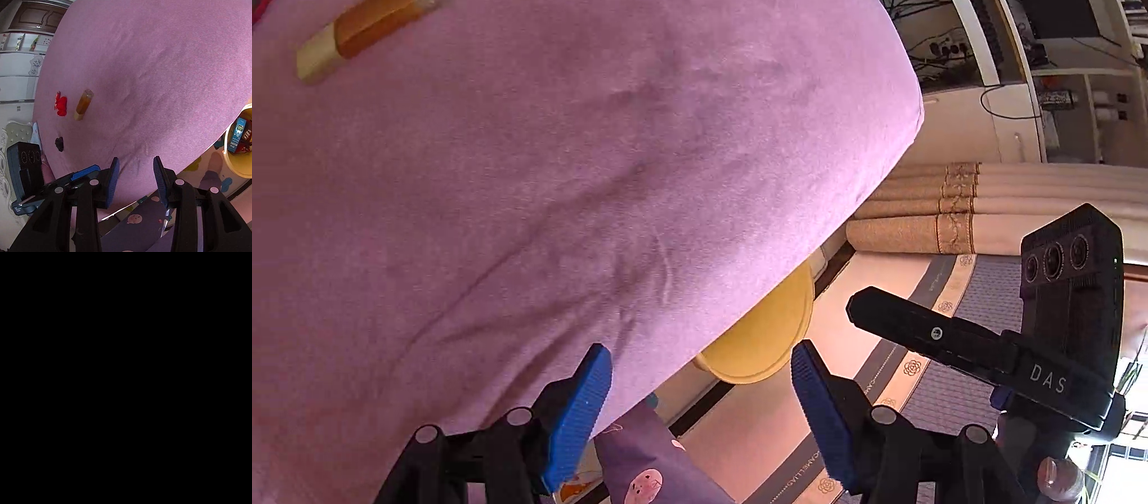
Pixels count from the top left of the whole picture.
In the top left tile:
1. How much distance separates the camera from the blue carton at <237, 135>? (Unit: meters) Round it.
About 0.40 meters.
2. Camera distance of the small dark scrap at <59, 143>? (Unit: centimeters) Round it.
About 56 centimeters.
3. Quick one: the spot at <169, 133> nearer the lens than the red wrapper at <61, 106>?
Yes.
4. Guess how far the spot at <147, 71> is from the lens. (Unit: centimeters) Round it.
About 23 centimeters.
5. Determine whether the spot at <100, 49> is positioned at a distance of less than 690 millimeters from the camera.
Yes.
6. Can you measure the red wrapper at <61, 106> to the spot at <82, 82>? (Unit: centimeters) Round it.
About 18 centimeters.
